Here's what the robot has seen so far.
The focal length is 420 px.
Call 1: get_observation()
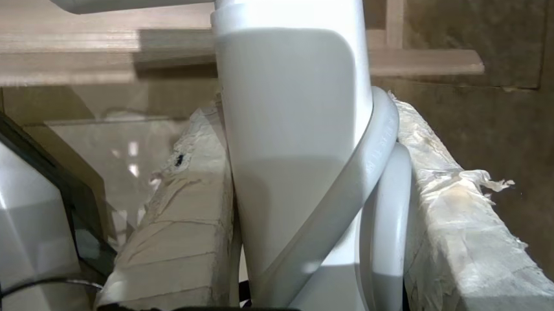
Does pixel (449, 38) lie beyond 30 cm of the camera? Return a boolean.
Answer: True
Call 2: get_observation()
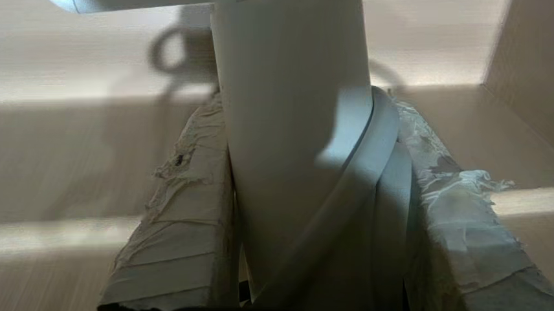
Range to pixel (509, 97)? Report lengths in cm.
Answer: 28.8 cm.
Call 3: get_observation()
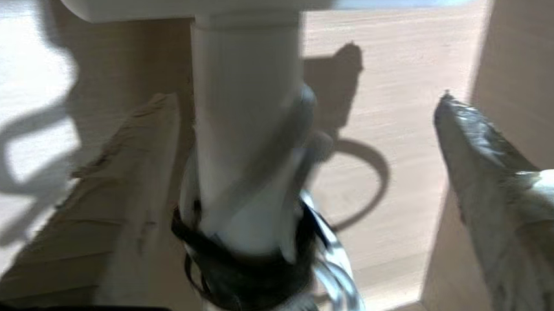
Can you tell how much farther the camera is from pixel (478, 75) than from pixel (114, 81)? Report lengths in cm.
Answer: 3.9 cm.
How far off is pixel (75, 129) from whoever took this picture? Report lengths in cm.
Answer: 16.5 cm.
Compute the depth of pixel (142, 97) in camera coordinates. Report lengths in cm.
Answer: 16.5 cm.
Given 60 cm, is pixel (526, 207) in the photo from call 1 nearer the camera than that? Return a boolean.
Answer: True
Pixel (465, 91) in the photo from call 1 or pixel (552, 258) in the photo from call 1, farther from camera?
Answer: Pixel (465, 91) in the photo from call 1.
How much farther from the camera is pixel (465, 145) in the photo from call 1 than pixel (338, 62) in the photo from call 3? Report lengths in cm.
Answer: 28.0 cm.
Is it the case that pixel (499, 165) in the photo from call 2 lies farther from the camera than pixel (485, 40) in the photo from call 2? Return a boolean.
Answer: False
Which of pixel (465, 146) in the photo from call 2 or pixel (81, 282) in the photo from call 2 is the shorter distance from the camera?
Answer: Pixel (81, 282) in the photo from call 2.
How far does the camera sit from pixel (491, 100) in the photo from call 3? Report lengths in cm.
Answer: 20.2 cm.
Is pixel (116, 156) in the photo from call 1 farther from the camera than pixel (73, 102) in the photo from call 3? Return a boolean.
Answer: True
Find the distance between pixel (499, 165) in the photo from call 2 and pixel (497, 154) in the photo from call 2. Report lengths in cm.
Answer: 1.0 cm.
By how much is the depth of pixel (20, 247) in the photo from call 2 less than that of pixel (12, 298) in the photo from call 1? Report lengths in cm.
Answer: 24.6 cm.
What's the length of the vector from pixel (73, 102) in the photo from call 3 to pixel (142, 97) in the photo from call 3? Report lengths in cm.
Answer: 2.6 cm.
